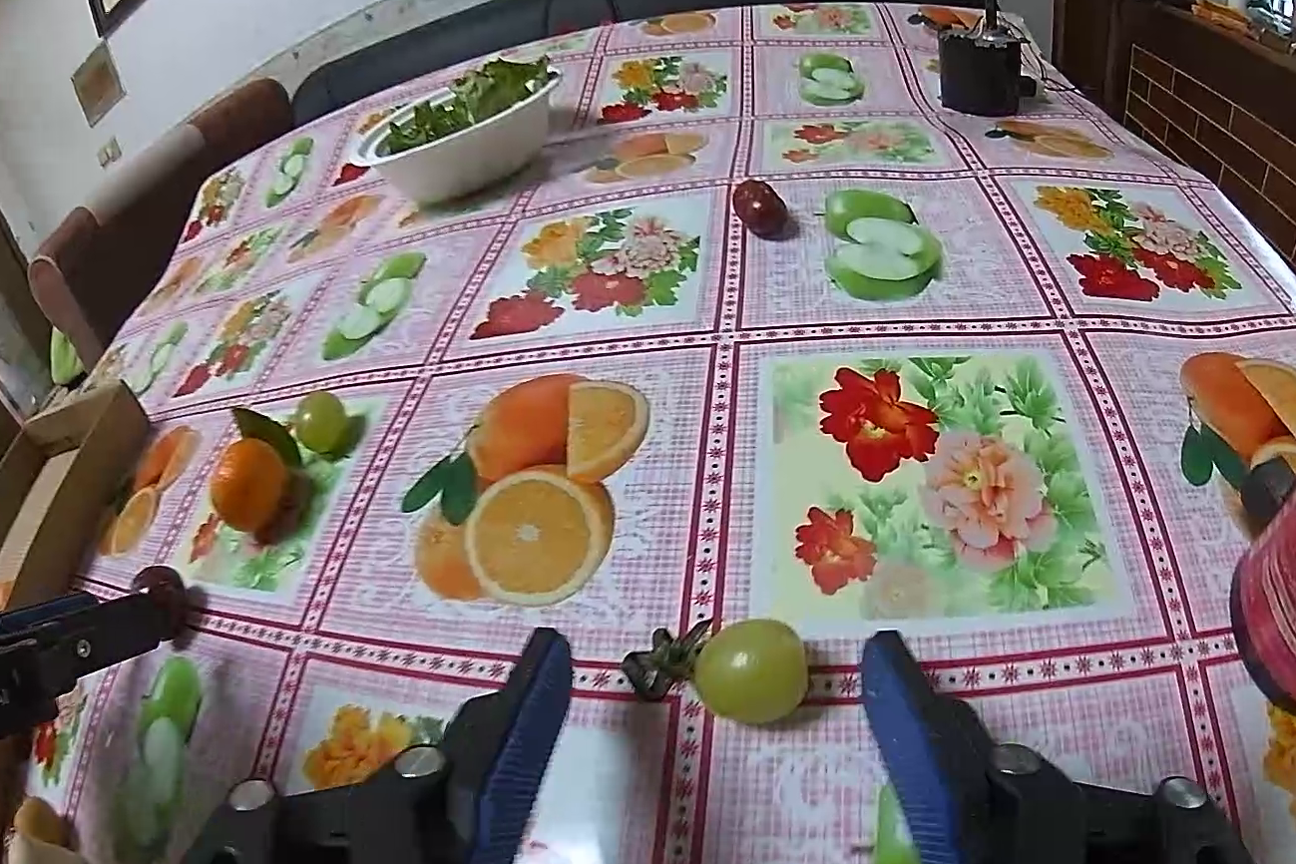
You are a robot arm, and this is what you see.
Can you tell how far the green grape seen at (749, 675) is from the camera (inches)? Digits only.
4.6
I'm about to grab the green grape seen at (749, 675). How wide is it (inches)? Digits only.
0.9
